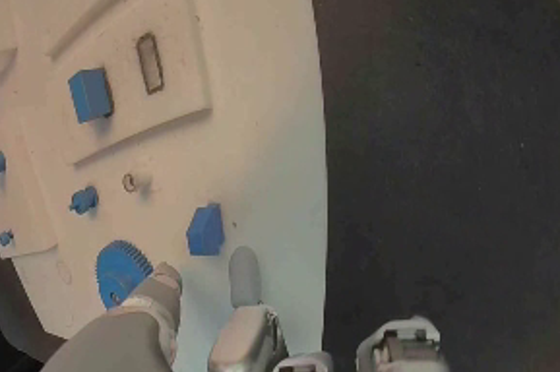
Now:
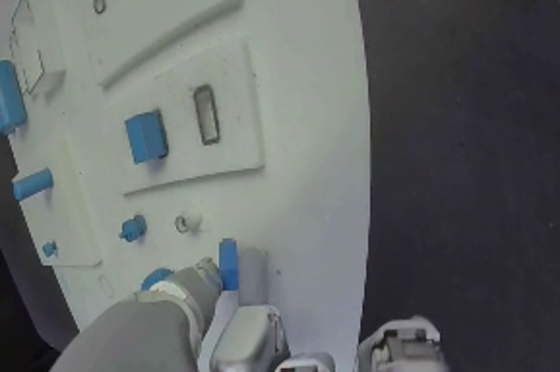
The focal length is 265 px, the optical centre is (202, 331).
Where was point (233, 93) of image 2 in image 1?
[176, 38]
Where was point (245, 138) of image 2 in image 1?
[189, 81]
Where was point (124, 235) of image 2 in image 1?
[75, 206]
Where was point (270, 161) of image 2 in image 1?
[217, 102]
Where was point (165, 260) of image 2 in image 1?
[118, 229]
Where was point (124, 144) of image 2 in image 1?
[70, 106]
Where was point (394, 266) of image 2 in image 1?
[356, 200]
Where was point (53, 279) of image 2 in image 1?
[12, 273]
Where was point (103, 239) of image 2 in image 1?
[57, 218]
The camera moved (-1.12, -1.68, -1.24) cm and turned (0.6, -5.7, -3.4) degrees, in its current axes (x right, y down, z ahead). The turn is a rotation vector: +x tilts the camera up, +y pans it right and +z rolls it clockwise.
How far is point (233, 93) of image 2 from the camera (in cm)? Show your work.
Same point in image 1: (176, 38)
Lens distortion: too large to triangulate
Depth ≈ 10.8 cm
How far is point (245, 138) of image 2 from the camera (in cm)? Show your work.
Same point in image 1: (189, 81)
Lens distortion: too large to triangulate
Depth ≈ 11.6 cm
